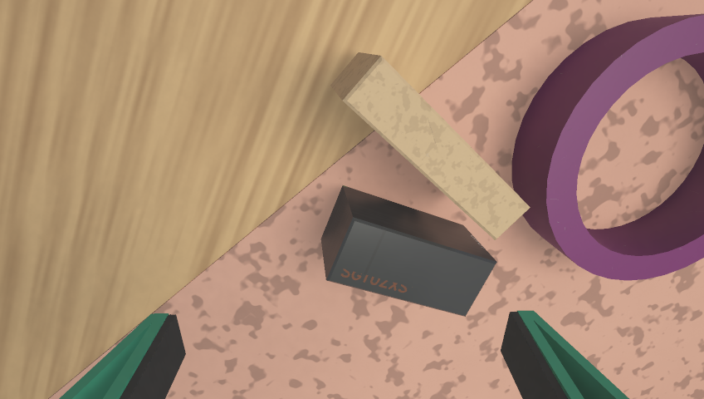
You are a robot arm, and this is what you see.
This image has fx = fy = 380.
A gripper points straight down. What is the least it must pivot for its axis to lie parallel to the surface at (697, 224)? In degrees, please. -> 0
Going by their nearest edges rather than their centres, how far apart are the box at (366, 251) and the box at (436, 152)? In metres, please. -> 0.010
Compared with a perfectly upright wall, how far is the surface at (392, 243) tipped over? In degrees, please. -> 90
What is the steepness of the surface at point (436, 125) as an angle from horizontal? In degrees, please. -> 0
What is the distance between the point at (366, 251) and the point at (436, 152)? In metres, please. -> 0.040
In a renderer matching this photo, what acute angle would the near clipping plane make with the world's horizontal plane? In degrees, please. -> 23
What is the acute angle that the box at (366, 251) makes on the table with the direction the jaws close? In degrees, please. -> 21
